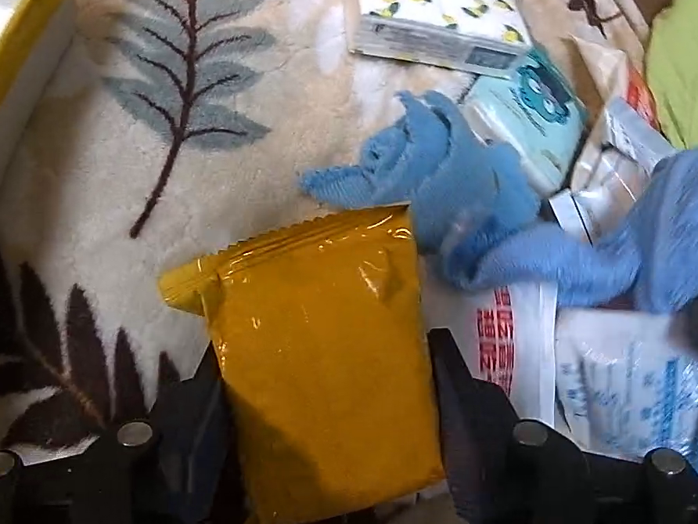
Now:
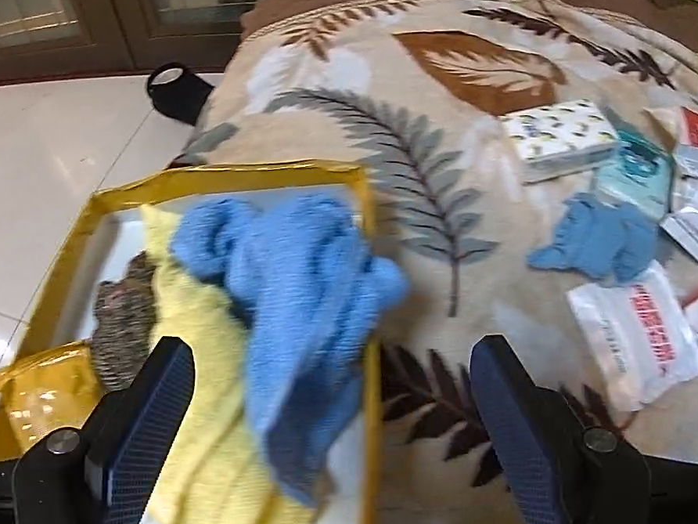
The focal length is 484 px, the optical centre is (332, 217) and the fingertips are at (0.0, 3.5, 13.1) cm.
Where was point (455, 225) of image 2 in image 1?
[207, 77]
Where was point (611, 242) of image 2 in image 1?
[461, 197]
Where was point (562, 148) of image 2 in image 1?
[435, 20]
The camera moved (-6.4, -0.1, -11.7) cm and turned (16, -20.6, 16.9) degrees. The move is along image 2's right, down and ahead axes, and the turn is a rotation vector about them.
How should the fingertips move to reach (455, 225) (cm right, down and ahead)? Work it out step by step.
Match in image 1: (207, 77)
Lens distortion: too large to triangulate
Estimated depth ≈ 28.8 cm
Right of the camera ≈ 7.5 cm
Down from the camera ≈ 0.5 cm
From the fingertips = (right, down, depth) - fingertips = (7.5, 0.5, 28.8) - (0.0, 3.5, 13.1) = (7.5, -3.0, 15.7) cm
Between the fingers? no
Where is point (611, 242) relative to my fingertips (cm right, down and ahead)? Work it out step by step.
Match in image 1: (461, 197)
Lens distortion: too large to triangulate
Estimated depth ≈ 22.9 cm
Right of the camera ≈ 15.0 cm
Down from the camera ≈ 1.4 cm
From the fingertips = (right, down, depth) - fingertips = (15.0, 1.4, 22.9) - (0.0, 3.5, 13.1) = (15.0, -2.1, 9.8) cm
Between the fingers? no
